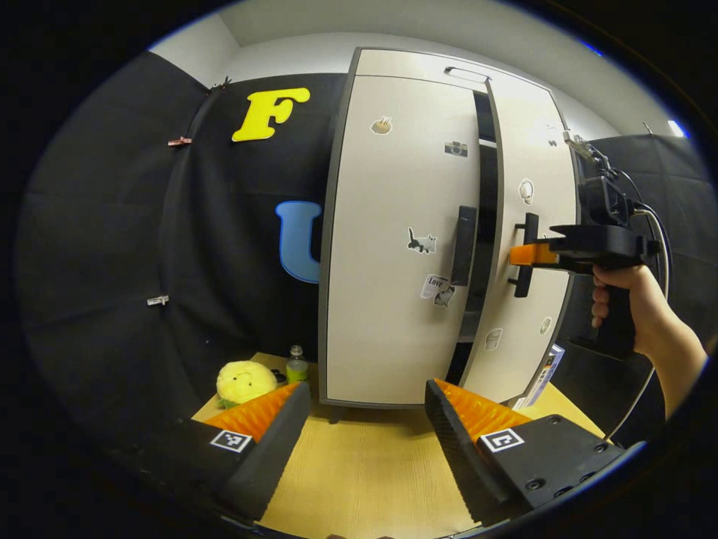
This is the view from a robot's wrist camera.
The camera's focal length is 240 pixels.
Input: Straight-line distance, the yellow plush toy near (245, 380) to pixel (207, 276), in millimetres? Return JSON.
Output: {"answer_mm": 488}
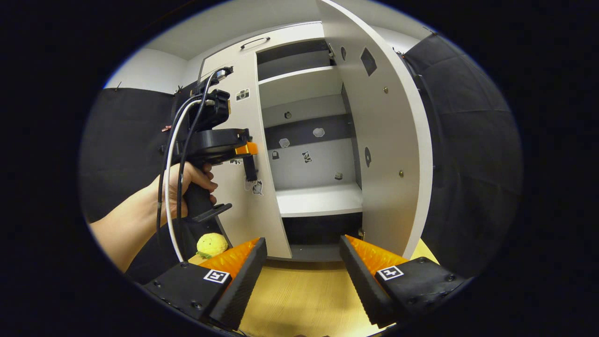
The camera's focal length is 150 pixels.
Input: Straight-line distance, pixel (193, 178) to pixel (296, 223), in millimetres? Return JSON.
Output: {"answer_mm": 631}
